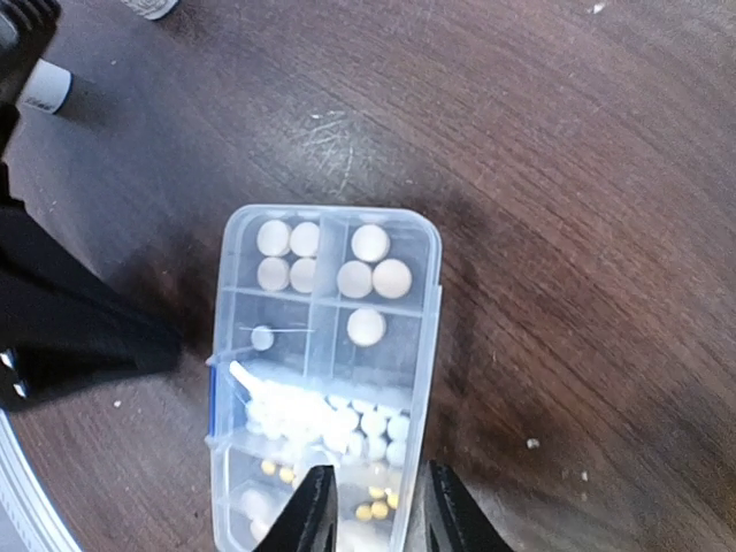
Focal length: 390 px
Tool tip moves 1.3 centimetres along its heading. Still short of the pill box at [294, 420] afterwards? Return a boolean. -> true
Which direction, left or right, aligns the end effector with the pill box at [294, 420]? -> left
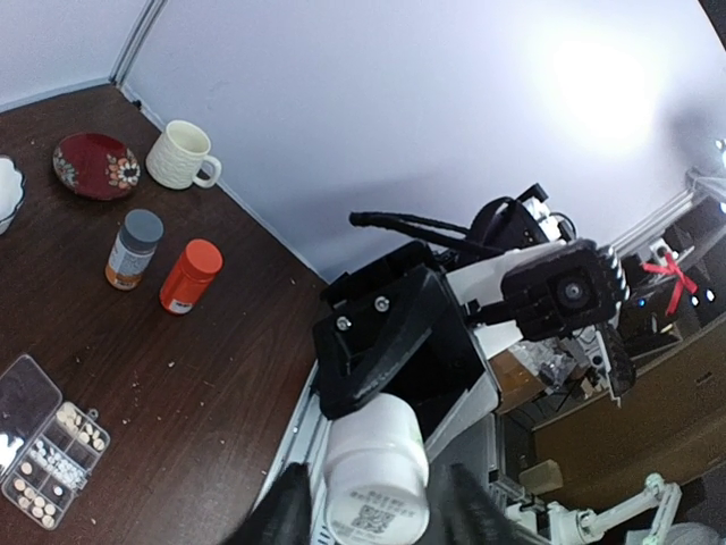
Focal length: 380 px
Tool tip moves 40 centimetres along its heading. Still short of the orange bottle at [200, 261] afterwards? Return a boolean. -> false
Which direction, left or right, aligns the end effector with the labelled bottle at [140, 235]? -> left
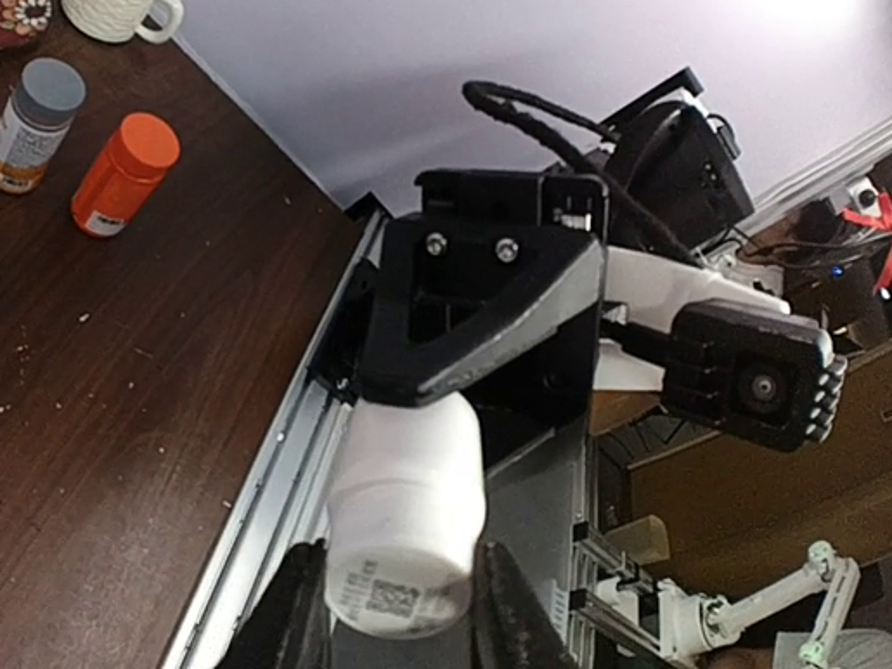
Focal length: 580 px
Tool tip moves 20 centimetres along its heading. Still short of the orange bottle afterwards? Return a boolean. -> true
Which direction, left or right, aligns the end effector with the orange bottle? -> left
